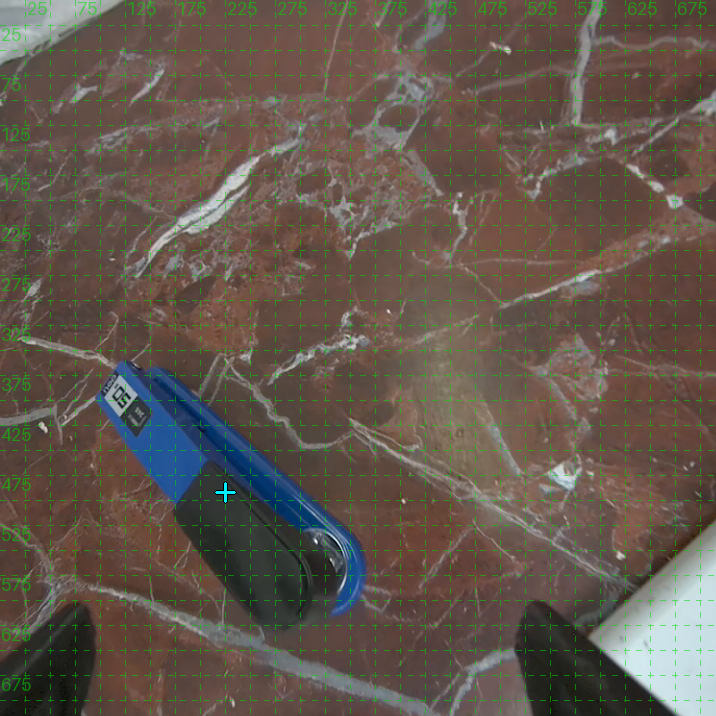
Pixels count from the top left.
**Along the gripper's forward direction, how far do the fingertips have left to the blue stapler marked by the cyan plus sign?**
0.067 m.

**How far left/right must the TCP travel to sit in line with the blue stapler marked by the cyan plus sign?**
Left: 0.029 m.

